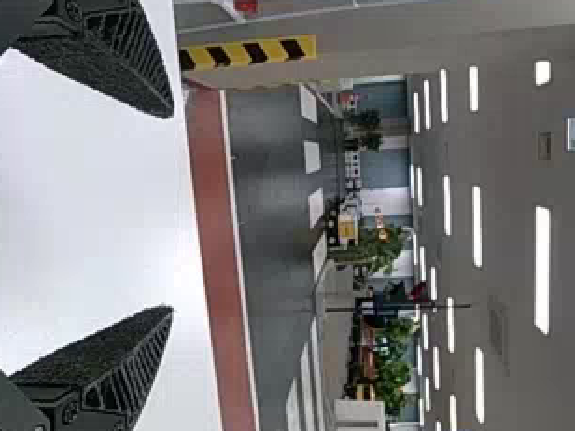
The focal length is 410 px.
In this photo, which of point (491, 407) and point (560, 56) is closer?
point (560, 56)

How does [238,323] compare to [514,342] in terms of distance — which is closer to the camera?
[238,323]

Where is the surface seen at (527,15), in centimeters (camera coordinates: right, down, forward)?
(110.3, -92.2, 172.9)

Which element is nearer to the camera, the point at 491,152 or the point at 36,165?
the point at 36,165

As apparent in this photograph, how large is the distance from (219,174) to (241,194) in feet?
1.635

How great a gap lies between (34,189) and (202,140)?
242.6 centimetres

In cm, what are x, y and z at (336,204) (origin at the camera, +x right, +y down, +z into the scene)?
(141.0, -31.5, 1125.9)

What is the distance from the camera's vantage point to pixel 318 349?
664.4 centimetres

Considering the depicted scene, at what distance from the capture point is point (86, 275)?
1.156 ft

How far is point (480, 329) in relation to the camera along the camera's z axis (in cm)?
634.8

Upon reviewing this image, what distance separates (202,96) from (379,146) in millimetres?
9730

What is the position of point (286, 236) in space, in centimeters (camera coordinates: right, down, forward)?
(0.4, 25.2, 503.1)

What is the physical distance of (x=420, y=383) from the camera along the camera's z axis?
12.054 m

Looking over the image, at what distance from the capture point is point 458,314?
801.6 cm

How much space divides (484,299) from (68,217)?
6.663 m

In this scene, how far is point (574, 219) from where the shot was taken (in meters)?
3.115

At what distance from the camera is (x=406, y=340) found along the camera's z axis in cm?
1253.2

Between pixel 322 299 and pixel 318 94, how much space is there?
14.120 feet

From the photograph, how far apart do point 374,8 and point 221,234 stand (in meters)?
1.761

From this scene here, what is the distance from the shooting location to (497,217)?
5.164 m

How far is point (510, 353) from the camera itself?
16.093 ft

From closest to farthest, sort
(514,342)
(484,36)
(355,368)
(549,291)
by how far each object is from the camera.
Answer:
(484,36), (549,291), (514,342), (355,368)

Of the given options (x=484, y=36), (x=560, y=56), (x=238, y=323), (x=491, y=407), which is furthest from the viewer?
(x=491, y=407)
